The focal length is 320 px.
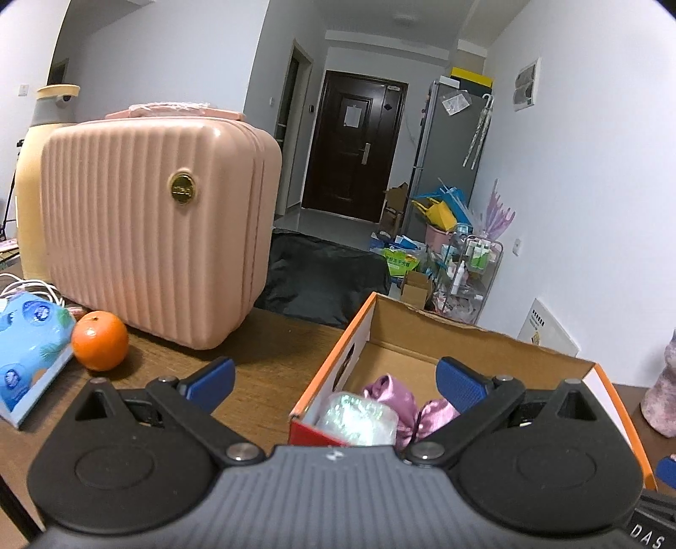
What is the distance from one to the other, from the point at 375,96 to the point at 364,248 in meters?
2.283

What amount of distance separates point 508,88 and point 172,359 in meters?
2.626

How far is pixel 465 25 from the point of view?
2149mm

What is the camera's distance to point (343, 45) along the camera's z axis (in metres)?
3.558

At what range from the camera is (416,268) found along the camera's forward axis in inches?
96.93

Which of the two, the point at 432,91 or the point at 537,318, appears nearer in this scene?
the point at 537,318

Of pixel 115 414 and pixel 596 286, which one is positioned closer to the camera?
pixel 115 414

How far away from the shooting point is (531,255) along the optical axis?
1.332 m

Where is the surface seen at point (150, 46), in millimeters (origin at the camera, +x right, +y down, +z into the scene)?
(-1742, -2202, 1936)

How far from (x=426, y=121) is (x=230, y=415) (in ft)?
9.061

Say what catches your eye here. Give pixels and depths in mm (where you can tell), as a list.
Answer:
- orange [100, 341]: 231 mm
- blue tissue pack [30, 342]
- cardboard box [465, 334]: 354 mm
- pink ribbed case [156, 228]: 249 mm

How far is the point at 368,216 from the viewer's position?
4555 millimetres

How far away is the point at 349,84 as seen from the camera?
3826mm

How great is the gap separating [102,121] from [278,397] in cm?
34.4

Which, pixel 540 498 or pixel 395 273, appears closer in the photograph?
pixel 540 498

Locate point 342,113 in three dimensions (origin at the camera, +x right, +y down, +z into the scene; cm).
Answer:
(8.8, -237.0, 401.2)

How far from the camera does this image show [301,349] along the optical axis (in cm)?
36.2

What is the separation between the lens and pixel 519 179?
1584 mm
